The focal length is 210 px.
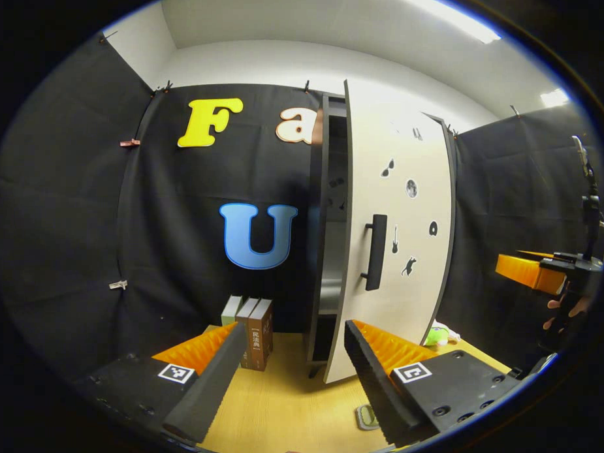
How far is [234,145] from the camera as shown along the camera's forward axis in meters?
0.834

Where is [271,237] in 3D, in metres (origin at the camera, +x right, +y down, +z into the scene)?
(-0.131, 0.053, 0.883)

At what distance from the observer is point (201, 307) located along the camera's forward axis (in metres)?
0.797

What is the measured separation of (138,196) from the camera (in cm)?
69.5

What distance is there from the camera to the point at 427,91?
98.1 centimetres

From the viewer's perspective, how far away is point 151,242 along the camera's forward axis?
0.727 m

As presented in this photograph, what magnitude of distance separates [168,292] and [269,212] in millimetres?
626

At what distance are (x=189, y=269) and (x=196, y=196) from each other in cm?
35.3

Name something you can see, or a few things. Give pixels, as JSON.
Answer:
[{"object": "black bar handle", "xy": [375, 252]}, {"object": "wooden table", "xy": [283, 406]}]

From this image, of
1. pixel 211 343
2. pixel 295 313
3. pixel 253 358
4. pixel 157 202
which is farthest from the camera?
pixel 295 313

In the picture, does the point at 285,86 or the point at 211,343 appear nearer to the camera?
the point at 211,343

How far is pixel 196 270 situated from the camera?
0.792 m

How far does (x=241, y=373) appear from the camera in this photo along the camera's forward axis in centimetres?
51.4

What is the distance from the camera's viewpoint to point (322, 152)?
47.1 cm

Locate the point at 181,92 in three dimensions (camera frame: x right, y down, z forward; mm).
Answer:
(-621, -800, 731)

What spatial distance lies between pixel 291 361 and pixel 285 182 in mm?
833

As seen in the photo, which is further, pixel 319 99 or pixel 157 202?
pixel 319 99

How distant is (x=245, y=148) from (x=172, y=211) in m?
0.448
